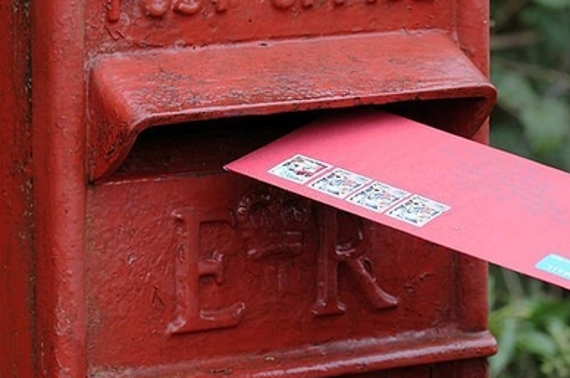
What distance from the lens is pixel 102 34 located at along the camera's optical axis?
3299mm

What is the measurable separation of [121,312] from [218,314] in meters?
0.14

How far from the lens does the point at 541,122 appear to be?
7.09 meters

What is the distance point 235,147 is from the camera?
3.51 meters

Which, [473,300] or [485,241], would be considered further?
[473,300]

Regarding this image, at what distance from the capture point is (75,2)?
10.6ft

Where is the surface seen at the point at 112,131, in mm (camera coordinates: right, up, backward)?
(-174, 58, -3199)

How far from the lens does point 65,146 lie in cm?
326

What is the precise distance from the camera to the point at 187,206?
343 centimetres

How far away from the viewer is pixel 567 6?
778 cm

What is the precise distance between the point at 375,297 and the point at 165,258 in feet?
1.14

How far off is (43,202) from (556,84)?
4277 millimetres

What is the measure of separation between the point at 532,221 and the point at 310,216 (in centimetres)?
40

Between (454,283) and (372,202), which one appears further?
(454,283)

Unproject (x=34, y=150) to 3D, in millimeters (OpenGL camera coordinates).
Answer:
(-262, 40, -3308)

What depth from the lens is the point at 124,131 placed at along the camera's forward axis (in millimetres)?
3165

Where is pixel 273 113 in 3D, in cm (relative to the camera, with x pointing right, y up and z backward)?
(-1, 8, -337)

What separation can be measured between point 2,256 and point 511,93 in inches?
151

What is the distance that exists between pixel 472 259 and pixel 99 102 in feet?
2.31

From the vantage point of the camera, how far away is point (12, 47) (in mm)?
3360
